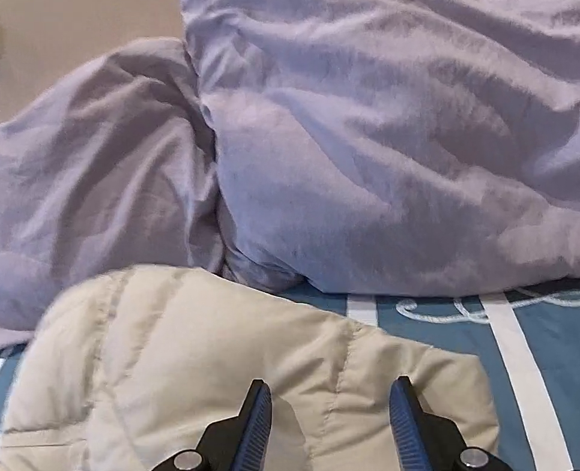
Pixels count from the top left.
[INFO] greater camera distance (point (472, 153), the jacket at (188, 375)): point (472, 153)
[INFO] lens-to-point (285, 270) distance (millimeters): 381
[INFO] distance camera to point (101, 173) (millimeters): 373
